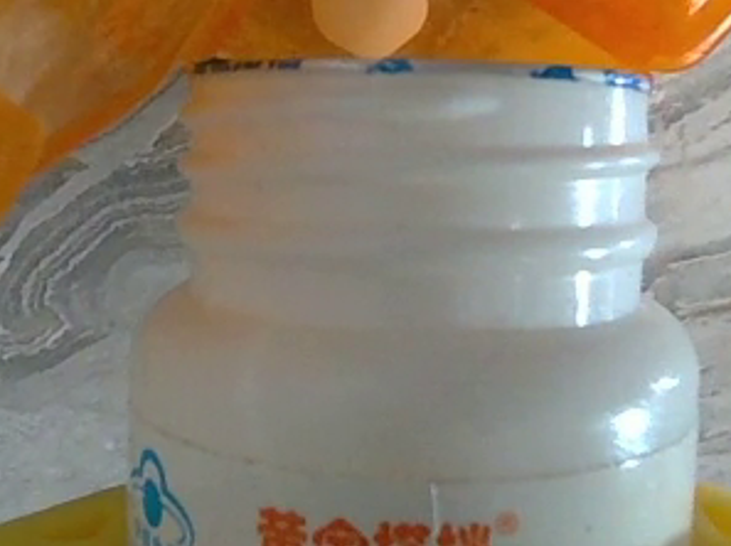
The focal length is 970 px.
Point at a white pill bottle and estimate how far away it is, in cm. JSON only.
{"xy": [414, 448], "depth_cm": 6.1}
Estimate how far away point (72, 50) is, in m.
0.08
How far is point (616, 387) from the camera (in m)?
0.07
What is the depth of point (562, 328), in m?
0.07
